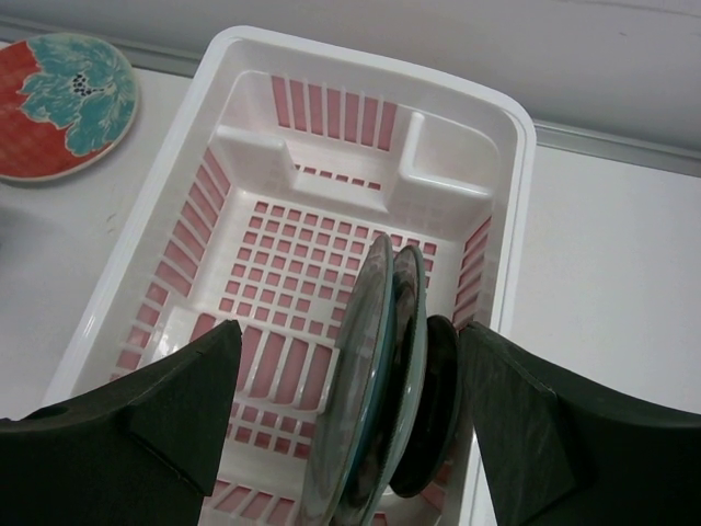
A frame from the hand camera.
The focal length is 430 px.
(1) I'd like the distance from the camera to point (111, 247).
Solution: 490 millimeters or so.
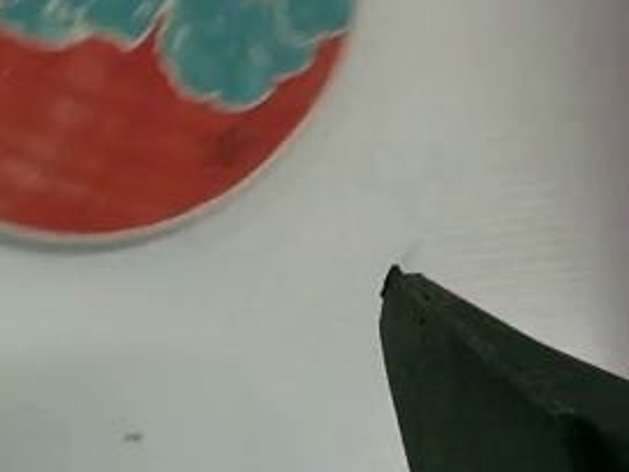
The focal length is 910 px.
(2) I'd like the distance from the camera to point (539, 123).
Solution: 370 millimeters or so.
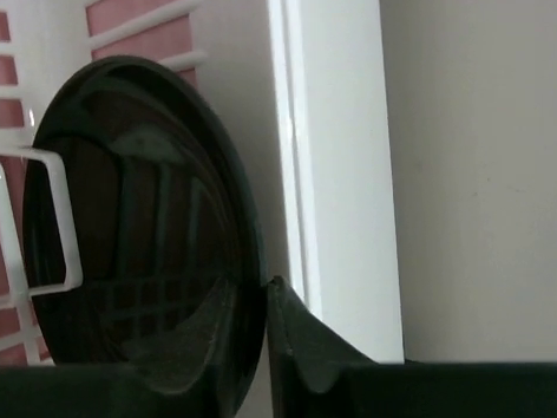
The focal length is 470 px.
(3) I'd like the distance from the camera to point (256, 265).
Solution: 142 millimeters or so.
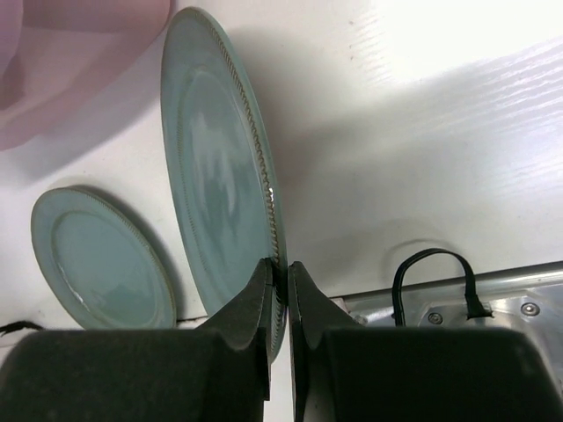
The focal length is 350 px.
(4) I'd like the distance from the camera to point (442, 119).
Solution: 209 millimeters or so.
